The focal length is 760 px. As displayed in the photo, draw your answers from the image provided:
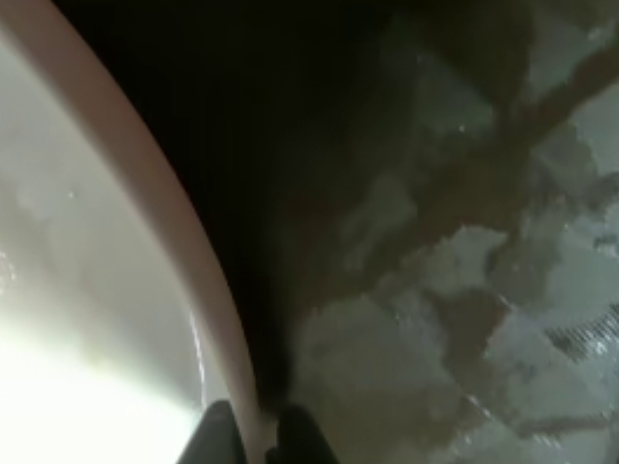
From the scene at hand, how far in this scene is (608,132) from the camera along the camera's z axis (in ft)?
0.24

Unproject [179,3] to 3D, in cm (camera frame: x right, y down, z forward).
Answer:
(-1.3, -2.2, 7.2)

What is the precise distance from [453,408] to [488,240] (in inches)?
1.04

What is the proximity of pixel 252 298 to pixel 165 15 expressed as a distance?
37 mm

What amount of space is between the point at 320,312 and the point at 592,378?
32 millimetres

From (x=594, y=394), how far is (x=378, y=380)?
0.082 ft

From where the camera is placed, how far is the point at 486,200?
0.08 m

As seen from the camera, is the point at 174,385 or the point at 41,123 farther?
the point at 174,385

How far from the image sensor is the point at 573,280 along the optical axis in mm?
83

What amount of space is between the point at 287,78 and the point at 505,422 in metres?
0.05

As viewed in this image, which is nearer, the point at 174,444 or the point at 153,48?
the point at 153,48

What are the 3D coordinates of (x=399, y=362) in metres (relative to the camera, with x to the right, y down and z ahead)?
(0.011, 0.016, 0.095)

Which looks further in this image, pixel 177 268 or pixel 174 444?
pixel 174 444

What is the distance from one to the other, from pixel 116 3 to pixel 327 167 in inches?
1.08

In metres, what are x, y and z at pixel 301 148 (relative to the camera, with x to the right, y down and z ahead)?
(-0.001, -0.009, 0.079)

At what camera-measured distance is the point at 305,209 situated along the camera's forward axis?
8.4cm

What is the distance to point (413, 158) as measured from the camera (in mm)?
78

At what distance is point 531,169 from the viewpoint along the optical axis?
3.00 inches

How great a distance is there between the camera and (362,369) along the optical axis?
97mm

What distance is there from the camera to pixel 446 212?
0.265 feet

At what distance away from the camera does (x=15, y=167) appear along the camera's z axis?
0.279 feet
